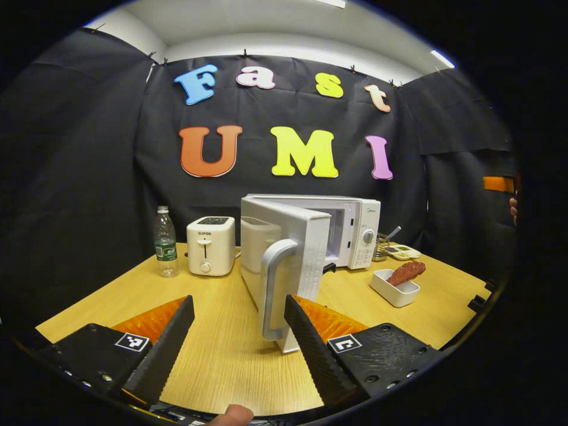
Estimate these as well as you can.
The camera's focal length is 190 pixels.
What depth would a depth sensor at the camera report for the microwave oven located at (x=342, y=228)? Round it.
53 centimeters, roughly.
What is the distance between the camera and the point at (x=286, y=149)? Round it.
87 centimeters.
Looking at this photo, what's the depth of the table located at (x=225, y=355)? Round it.
It's 19 centimeters away.
I'm trying to figure out if the point at (x=366, y=129) or the point at (x=168, y=221) is closer to the camera. Which?
The point at (x=168, y=221) is closer to the camera.
is the point at (x=298, y=125) closer than 65 centimeters to the camera
True or false?
False.
